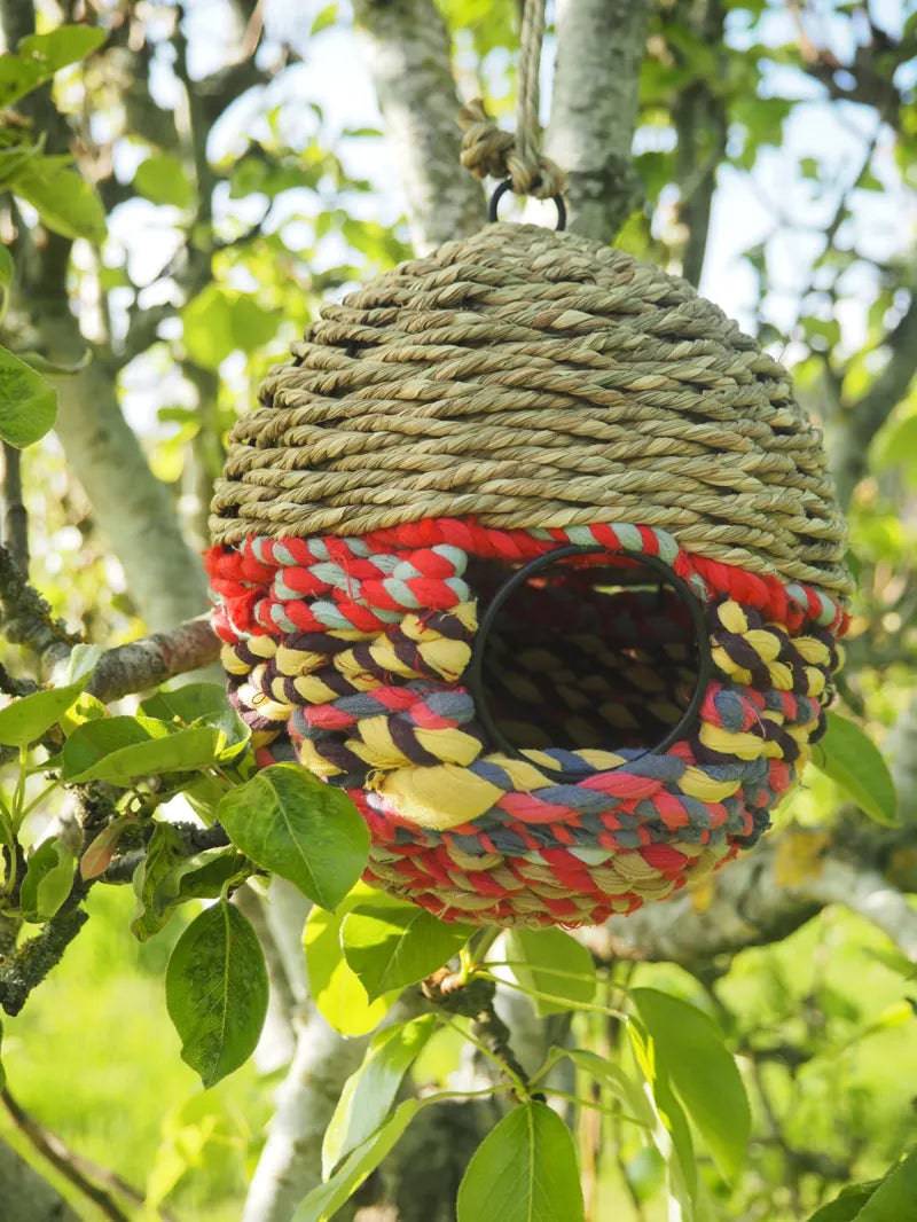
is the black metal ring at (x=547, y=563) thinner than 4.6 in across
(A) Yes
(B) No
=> A
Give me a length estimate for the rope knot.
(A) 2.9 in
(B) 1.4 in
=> B
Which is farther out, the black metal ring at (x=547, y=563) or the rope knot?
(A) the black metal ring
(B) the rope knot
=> B
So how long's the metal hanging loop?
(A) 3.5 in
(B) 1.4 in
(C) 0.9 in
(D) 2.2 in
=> C
